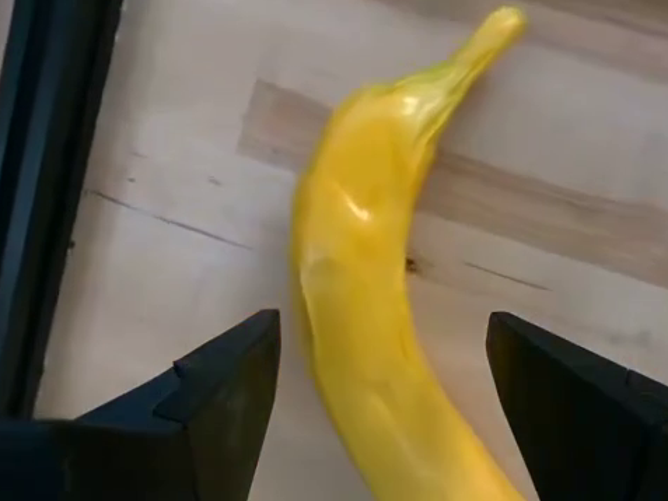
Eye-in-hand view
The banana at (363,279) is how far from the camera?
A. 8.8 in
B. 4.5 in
B. 4.5 in
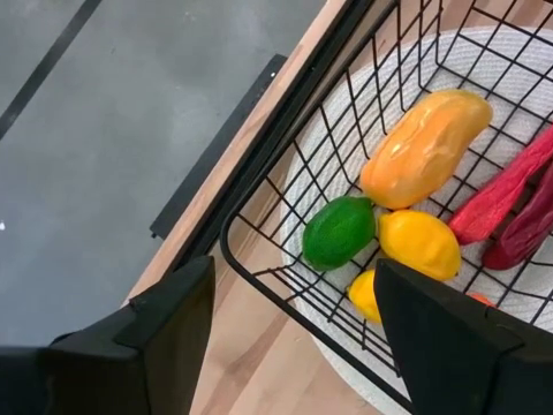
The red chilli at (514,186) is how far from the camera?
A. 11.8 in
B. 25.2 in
A. 11.8 in
